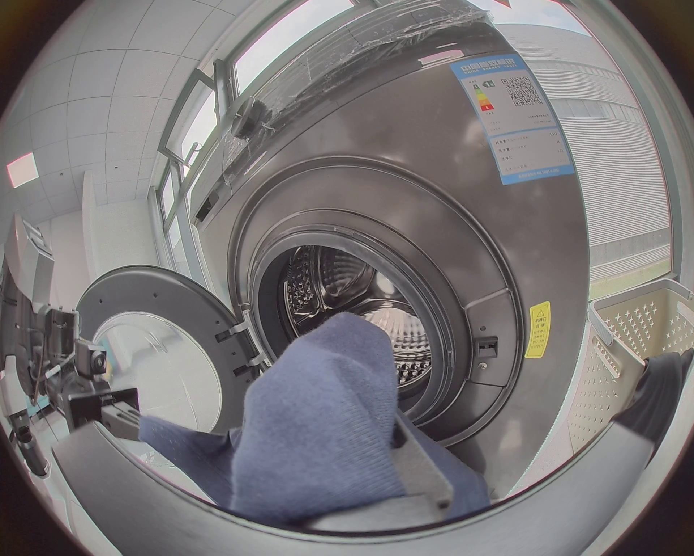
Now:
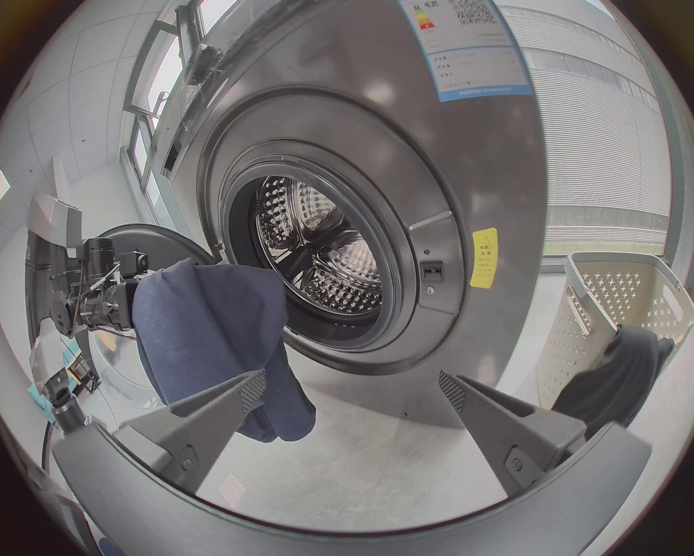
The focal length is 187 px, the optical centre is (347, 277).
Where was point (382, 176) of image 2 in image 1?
[440, 253]
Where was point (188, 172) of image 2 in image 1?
[222, 227]
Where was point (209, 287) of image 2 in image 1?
moved
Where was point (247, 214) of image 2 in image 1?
[277, 278]
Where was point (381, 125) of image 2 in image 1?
[443, 203]
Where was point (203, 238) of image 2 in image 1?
[226, 295]
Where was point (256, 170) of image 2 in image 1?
[301, 237]
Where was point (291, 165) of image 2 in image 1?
[340, 236]
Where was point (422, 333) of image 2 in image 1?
[468, 409]
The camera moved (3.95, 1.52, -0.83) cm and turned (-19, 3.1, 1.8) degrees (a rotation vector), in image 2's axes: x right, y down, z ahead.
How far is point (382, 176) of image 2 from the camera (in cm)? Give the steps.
Match in image 1: (440, 253)
Lens distortion: too large to triangulate
Depth by eye ≈ 14.4 cm
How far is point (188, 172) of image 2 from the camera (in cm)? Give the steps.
Match in image 1: (222, 227)
Lens distortion: too large to triangulate
Depth by eye ≈ 24.2 cm
